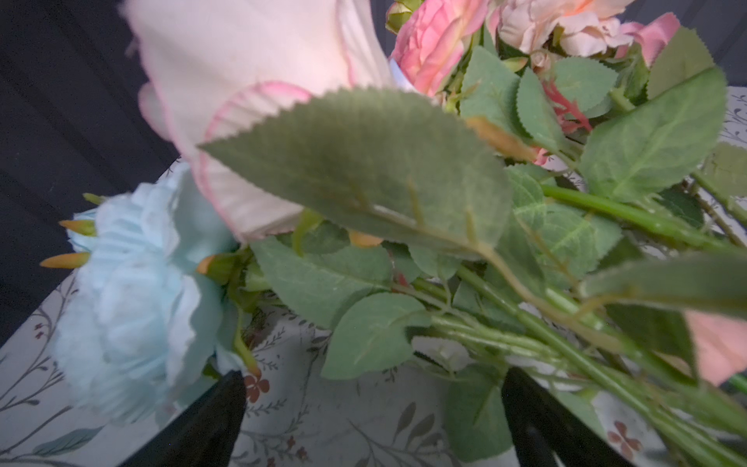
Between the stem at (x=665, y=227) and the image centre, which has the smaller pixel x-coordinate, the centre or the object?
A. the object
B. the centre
B
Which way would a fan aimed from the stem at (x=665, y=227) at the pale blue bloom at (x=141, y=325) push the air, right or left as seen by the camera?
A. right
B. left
B
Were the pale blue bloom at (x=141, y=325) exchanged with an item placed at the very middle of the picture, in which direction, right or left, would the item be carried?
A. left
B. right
A
